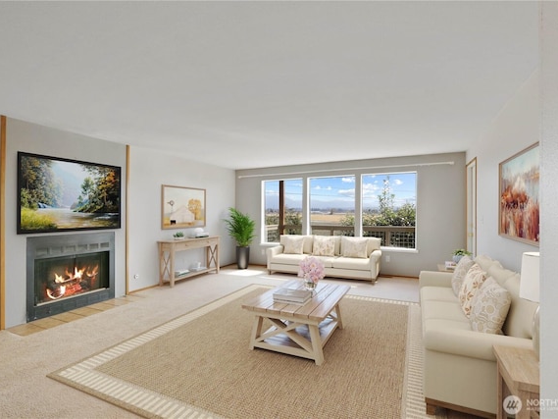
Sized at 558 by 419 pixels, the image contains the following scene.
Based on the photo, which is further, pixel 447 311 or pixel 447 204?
pixel 447 204

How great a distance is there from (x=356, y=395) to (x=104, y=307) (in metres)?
3.58

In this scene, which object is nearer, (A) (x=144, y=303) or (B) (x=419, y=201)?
(A) (x=144, y=303)

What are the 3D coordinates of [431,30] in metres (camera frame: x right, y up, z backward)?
(0.89, 1.05, -1.75)

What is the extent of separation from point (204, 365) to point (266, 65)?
2.48 meters

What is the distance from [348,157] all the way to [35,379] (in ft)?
17.7

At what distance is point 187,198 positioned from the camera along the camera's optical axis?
6007 mm

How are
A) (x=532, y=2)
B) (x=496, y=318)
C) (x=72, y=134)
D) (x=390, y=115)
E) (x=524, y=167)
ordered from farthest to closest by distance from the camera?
(x=72, y=134), (x=390, y=115), (x=524, y=167), (x=496, y=318), (x=532, y=2)

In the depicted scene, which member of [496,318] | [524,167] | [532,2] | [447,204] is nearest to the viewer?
[532,2]

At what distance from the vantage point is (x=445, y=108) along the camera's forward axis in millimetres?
3085

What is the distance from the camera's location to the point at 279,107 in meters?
3.06

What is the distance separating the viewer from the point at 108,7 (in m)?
1.56

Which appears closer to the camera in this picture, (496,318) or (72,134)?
(496,318)

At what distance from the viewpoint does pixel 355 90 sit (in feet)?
8.62

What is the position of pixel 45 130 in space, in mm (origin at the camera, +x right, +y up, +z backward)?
(-2913, 993, -3725)

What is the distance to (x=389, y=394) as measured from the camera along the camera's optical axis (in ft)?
7.08

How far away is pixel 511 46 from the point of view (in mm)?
1916

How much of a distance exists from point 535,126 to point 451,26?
1.18 meters

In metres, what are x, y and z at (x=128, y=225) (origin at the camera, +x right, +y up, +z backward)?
(-2.43, -0.25, -4.83)

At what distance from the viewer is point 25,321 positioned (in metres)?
3.56

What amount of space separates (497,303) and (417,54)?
1.81 metres

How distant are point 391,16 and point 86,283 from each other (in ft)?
15.9

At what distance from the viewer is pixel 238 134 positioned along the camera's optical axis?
13.6 ft
